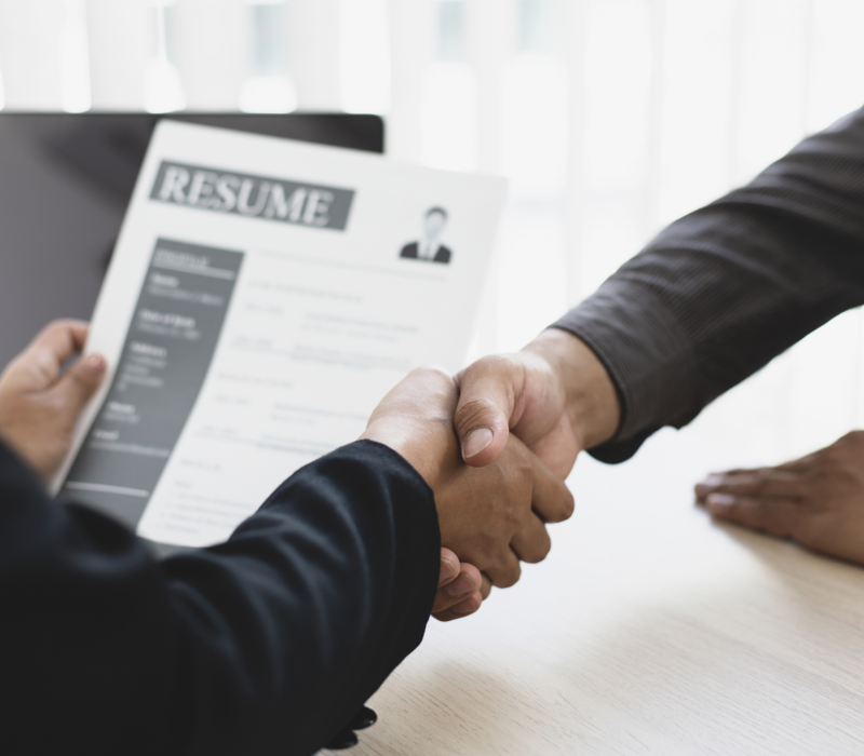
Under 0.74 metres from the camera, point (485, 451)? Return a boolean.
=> true
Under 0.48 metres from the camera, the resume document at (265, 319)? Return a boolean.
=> false
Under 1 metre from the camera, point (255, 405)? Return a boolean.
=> true
